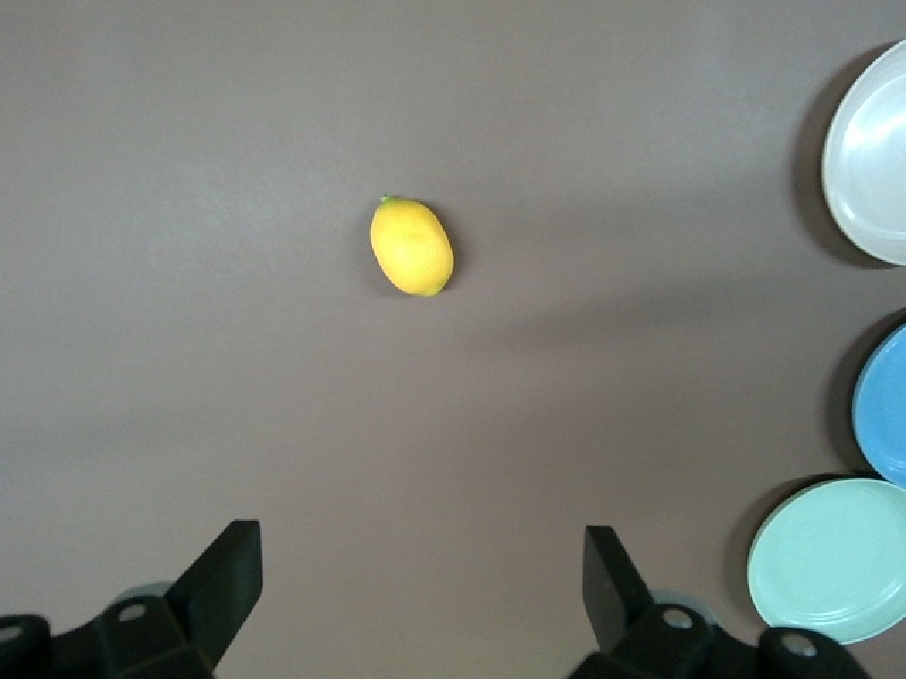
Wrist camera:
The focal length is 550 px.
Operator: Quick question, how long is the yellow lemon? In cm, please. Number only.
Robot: 9.3
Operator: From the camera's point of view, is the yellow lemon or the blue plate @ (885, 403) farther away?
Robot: blue plate
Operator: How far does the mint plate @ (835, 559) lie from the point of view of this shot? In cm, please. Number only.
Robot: 58.3
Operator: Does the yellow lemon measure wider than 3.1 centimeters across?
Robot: yep
